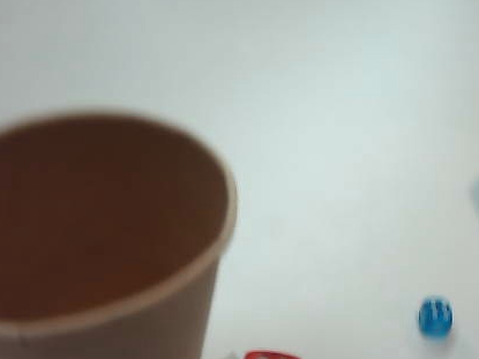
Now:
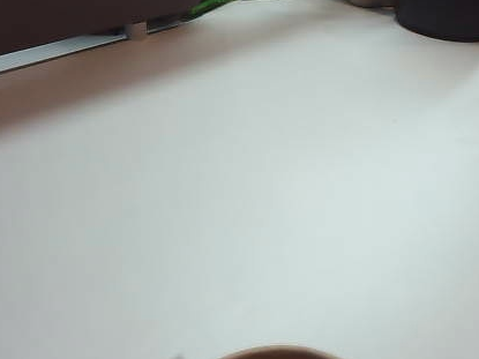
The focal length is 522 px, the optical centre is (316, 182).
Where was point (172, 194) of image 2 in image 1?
[36, 54]
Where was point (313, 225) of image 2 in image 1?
[195, 84]
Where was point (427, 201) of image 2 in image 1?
[319, 63]
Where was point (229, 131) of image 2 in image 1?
out of view
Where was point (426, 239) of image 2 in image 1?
[314, 96]
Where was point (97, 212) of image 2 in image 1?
out of view
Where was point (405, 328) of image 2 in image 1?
[285, 171]
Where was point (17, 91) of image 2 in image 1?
out of view
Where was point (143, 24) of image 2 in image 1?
out of view
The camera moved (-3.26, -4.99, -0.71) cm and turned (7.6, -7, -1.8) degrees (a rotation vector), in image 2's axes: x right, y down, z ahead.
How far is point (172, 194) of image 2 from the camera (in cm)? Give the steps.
Same point in image 1: (36, 54)
Lens distortion: small
With the camera's turn undone = (36, 54) rotated by (-7.6, 7, 1.8) degrees = (122, 123)
Disparity in y = 123 − 194 = -71 px
Pixels from centre = 123 − 182 = -59 px
Depth = (focal length × move down − pixels from centre × move ahead) / disparity = (522 × (-4.99) − (-59) × (-0.71)) / (-71) = (-2604.78 − 41.89) / (-71) = -2646.67 / (-71) = 37.3 cm
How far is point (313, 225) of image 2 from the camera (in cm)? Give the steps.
Same point in image 1: (195, 84)
Lens distortion: small
With the camera's turn undone = (195, 84) rotated by (-7.6, 7, 1.8) degrees = (264, 153)
Disparity in y = 153 − 225 = -72 px
Pixels from centre = 153 − 182 = -29 px
Depth = (focal length × move down − pixels from centre × move ahead) / disparity = (522 × (-4.99) − (-29) × (-0.71)) / (-72) = (-2604.78 − 20.59) / (-72) = -2625.37 / (-72) = 36.5 cm
